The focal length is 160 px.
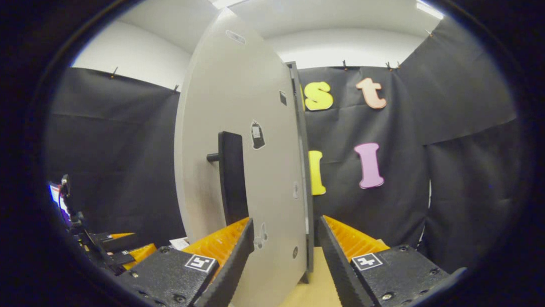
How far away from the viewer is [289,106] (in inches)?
16.31

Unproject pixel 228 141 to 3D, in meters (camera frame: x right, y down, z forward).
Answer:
(-0.045, -0.014, 0.160)

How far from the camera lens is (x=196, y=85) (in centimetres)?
15.1

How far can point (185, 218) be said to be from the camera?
0.123 m

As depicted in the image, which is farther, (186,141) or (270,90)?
(270,90)

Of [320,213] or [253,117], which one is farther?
[320,213]

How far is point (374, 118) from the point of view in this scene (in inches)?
32.10

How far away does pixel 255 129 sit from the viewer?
251 millimetres

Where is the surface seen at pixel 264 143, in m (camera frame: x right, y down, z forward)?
(-0.014, -0.020, 0.272)

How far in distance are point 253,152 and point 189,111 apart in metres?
0.120

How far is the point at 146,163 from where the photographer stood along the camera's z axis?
576 millimetres

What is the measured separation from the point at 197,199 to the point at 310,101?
95.8cm

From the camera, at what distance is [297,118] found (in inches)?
17.85

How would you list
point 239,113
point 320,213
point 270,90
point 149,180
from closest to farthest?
1. point 239,113
2. point 270,90
3. point 149,180
4. point 320,213

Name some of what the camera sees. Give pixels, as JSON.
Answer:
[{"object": "cabinet door", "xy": [256, 183]}, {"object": "wooden tabletop", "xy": [311, 298]}]

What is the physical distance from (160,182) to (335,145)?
97.4 cm

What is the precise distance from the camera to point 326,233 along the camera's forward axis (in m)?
0.112

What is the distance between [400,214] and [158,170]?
137.7cm
